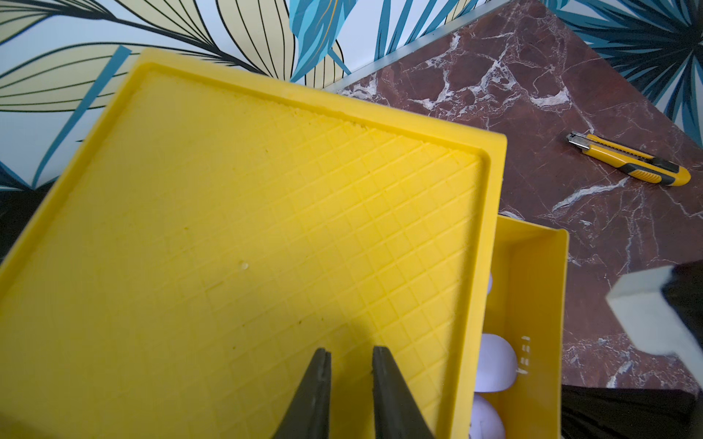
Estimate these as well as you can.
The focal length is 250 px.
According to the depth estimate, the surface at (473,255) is 11 centimeters from the camera.
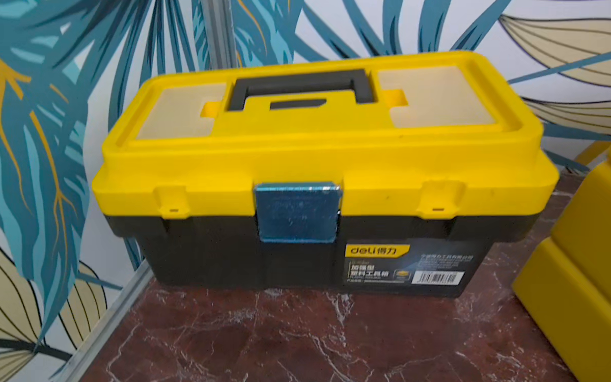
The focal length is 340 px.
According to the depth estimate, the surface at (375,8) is 50 centimeters from the camera.
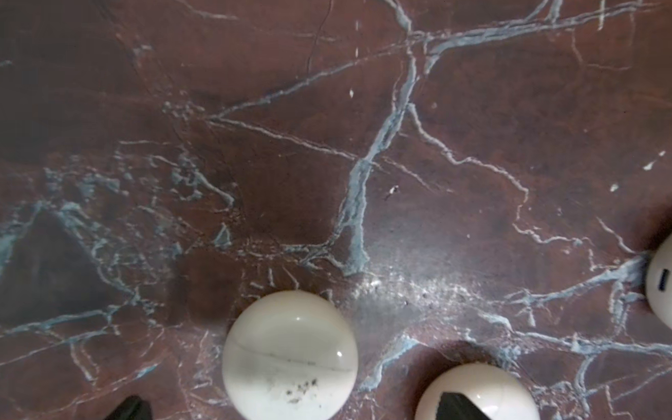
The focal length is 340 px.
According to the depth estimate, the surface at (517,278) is 15 centimeters from the camera.
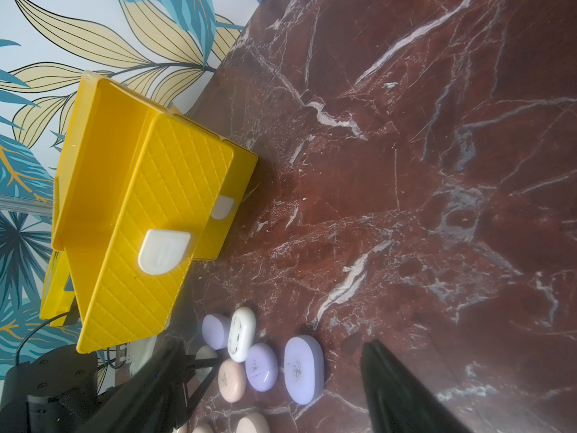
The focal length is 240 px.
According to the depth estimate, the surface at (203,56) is 55 centimeters from the camera.
